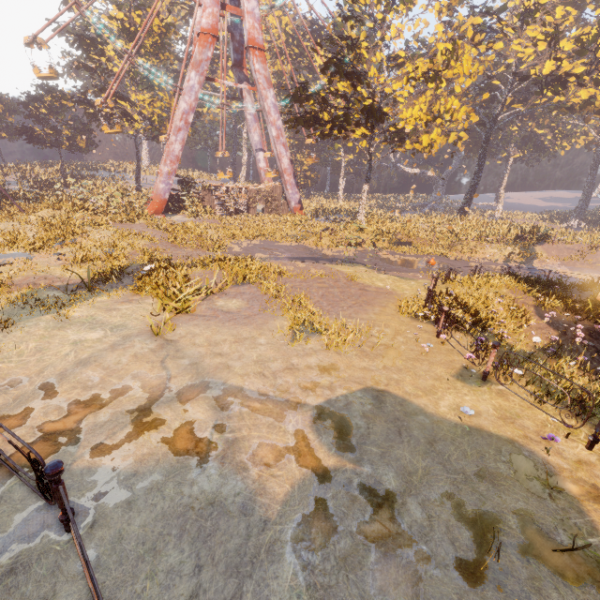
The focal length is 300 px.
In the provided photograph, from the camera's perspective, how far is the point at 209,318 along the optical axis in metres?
8.55

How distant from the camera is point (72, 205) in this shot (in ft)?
75.5

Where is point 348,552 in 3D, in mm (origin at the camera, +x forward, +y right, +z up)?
(3408, 549, -2870)

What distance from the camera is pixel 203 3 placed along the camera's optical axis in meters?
25.3

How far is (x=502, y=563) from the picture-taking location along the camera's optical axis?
343 cm

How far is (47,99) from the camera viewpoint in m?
37.5

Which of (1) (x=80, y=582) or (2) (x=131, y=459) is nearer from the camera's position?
(1) (x=80, y=582)

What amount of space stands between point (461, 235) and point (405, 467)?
25.8 meters

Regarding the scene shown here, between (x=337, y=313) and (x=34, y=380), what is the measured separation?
7.63 metres

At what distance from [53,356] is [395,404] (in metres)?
7.09

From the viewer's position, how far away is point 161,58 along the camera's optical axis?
36750 millimetres

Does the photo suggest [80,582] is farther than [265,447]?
No

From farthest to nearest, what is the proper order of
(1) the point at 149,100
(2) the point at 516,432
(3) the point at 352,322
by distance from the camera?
(1) the point at 149,100
(3) the point at 352,322
(2) the point at 516,432

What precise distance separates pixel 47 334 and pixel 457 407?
9119 millimetres

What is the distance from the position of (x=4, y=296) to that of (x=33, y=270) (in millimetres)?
2578

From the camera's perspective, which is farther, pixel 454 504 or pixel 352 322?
pixel 352 322

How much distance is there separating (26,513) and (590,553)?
6.74 metres

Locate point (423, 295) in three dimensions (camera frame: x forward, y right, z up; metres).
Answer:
(12.12, 4.98, 0.17)

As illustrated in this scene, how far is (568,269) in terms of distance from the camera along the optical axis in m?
21.6

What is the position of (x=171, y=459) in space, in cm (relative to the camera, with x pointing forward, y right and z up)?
(436, -187, -232)

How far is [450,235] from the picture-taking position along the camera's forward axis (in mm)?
26594

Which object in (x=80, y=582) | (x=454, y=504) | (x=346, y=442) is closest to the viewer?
(x=80, y=582)

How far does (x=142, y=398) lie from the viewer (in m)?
5.50
